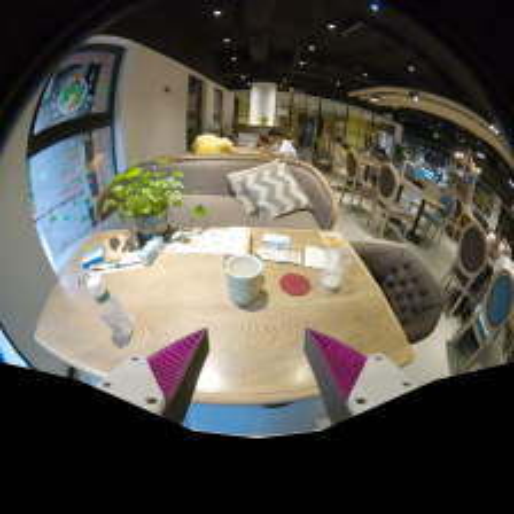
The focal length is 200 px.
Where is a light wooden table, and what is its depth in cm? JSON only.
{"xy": [219, 333], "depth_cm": 41.9}
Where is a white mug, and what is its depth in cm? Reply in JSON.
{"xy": [244, 281], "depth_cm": 43.5}
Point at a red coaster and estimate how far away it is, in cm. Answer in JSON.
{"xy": [294, 285], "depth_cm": 55.6}
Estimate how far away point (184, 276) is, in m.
0.554
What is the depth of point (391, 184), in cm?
188.4
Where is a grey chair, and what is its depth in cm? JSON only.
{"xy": [411, 287], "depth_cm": 73.1}
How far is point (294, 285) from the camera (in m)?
0.556
